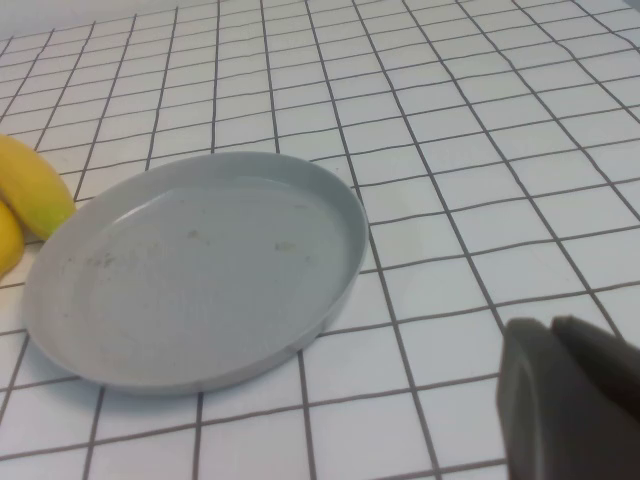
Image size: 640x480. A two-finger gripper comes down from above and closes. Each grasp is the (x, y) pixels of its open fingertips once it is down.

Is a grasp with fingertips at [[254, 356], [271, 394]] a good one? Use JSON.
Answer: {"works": true}

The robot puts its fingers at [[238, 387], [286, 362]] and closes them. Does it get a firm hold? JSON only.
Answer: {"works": false, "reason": "too_narrow"}

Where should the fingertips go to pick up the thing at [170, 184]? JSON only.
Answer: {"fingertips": [[319, 312], [353, 326]]}

